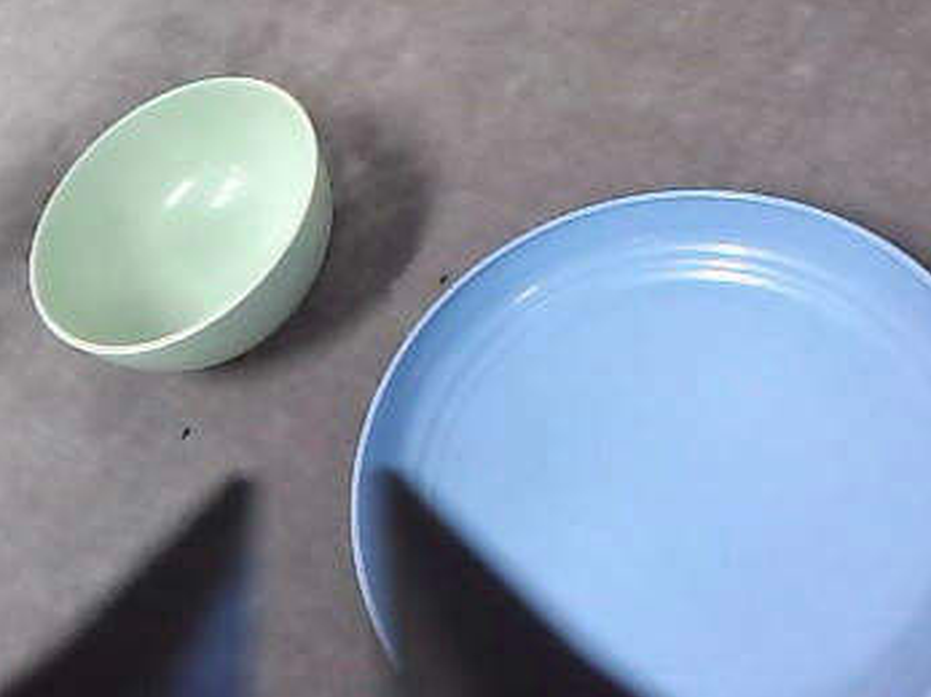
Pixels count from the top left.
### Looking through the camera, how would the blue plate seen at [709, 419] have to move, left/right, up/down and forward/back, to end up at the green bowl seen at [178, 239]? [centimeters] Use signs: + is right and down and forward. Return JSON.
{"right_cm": -18.9, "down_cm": -5.5, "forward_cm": 16.7}

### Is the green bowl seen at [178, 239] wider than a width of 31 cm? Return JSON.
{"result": false}

